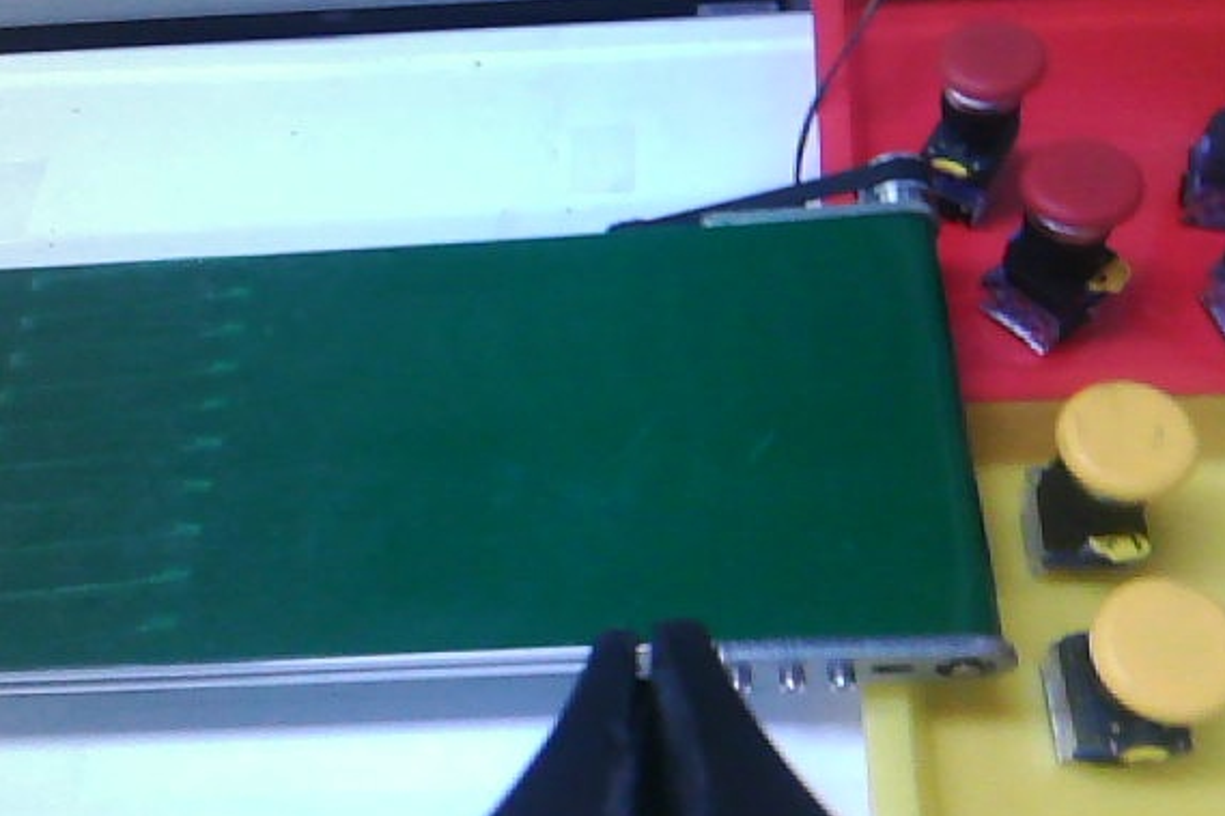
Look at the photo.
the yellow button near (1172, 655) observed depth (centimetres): 26.7
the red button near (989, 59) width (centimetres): 3.4
